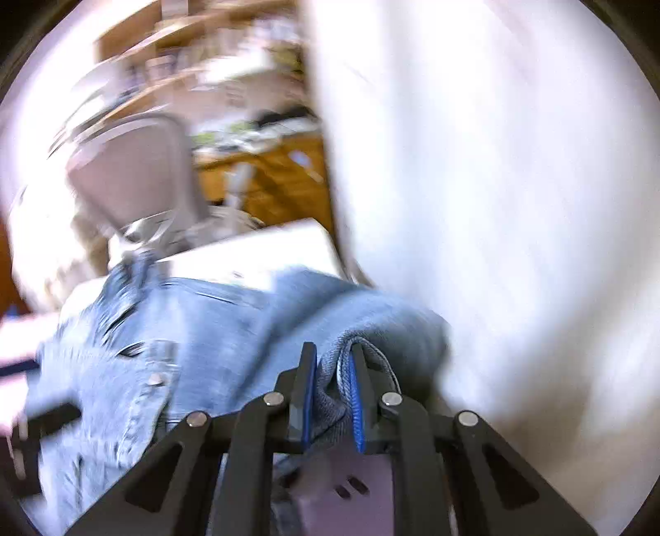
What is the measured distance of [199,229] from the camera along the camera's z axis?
2.121 ft

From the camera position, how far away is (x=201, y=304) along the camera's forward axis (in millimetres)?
321

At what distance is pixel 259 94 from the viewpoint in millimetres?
1033

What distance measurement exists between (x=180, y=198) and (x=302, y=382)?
0.672m

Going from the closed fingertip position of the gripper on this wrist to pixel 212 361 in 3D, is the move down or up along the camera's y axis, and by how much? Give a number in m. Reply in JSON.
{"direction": "down", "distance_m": 0.050}

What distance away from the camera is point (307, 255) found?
394mm

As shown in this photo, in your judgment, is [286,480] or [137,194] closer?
[286,480]

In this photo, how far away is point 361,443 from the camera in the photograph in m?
0.062

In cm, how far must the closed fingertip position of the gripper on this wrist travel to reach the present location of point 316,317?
8.8

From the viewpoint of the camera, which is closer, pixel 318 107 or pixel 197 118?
pixel 318 107

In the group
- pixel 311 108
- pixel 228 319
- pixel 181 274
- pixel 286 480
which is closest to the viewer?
pixel 286 480

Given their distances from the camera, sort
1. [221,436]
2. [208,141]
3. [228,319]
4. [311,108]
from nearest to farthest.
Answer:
[221,436], [228,319], [311,108], [208,141]

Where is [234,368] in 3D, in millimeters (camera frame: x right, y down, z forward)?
(-99, 87, 236)

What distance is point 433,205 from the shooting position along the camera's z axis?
0.234 metres

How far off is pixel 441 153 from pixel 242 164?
84.7 cm

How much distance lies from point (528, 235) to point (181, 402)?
34.0 cm

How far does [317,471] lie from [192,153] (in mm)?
657

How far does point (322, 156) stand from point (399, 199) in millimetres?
688

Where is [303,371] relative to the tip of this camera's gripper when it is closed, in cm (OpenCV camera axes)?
(-1.1, -0.5, -4.2)

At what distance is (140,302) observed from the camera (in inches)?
12.66

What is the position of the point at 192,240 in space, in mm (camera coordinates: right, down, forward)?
(-401, -127, 651)

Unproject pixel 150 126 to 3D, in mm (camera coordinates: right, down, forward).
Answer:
(-394, -344, 364)

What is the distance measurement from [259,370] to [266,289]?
149mm

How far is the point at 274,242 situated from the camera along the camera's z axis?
43.3cm

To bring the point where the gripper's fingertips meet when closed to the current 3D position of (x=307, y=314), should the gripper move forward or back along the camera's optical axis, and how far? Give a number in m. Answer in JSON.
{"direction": "forward", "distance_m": 0.092}

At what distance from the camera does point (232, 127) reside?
3.817ft

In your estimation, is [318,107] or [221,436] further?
[318,107]
